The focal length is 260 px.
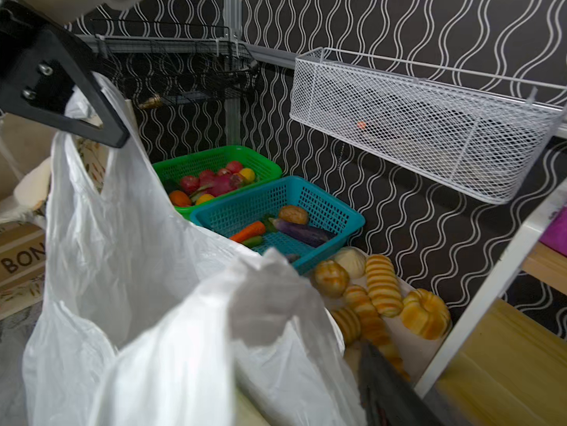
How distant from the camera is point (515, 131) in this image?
0.30 metres

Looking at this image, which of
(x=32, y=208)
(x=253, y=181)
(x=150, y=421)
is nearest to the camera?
(x=150, y=421)

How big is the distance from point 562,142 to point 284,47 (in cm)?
58.7

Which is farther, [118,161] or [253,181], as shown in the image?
[253,181]

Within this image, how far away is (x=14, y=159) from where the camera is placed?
41.8cm

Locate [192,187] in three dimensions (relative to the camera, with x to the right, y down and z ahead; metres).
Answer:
(-0.279, -0.072, 0.777)

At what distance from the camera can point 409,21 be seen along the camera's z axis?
1.551 ft

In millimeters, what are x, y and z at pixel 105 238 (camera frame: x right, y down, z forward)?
(-156, 20, 221)

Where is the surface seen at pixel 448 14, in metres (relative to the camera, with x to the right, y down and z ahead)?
(0.266, -0.301, 0.432)

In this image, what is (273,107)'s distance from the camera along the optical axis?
787mm

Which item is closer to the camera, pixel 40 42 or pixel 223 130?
pixel 40 42

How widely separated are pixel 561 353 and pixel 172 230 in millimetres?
494

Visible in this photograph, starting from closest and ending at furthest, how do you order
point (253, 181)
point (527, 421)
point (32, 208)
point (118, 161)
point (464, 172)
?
point (118, 161)
point (527, 421)
point (464, 172)
point (32, 208)
point (253, 181)

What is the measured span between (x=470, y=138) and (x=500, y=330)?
0.24 metres

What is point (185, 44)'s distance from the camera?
69.3 centimetres

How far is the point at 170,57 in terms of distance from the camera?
695mm

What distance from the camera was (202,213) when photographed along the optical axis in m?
0.60

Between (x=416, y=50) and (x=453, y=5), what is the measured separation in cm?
7.1

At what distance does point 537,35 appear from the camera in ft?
1.21

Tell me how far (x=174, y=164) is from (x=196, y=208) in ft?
0.91

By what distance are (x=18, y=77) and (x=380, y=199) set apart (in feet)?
1.98

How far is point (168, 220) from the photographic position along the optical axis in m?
0.25

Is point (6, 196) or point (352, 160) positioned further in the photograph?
point (352, 160)
